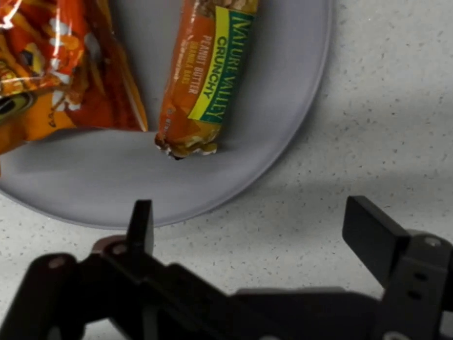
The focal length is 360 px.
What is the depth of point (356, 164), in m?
0.270
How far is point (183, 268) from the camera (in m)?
0.098
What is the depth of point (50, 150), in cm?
25.7
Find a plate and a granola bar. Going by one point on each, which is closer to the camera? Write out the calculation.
Plate: at (101, 185), depth ~ 26.9 cm
Granola bar: at (205, 73), depth ~ 21.5 cm
Compare the depths: 21.5 < 26.9
Closer to the camera: granola bar
